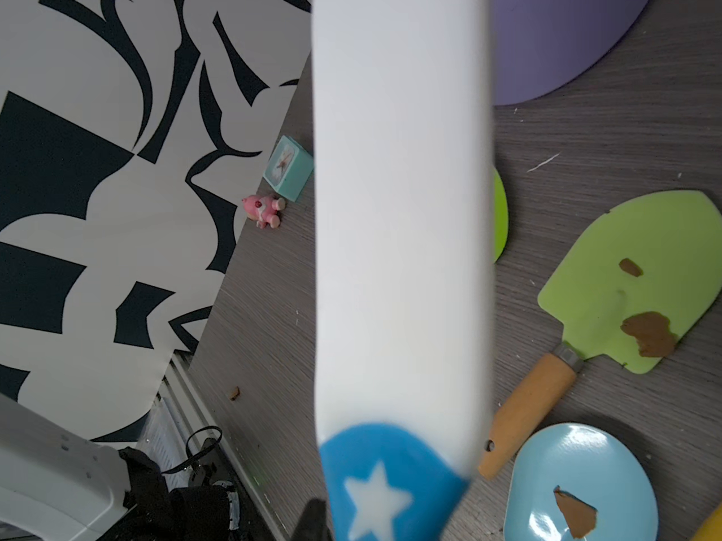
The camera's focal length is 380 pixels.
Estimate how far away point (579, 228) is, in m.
0.252
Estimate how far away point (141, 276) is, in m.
0.566
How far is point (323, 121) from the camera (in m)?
0.071
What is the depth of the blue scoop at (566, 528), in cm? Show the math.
Physical span ≈ 8.3 cm
Edge pixels: (505, 539), (657, 513)
Apparent span = √((657 − 505)² + (539 − 513)²) = 154 px
Depth = focal length × physical span / apparent span = 380 × 8.3 / 154 = 20.5 cm
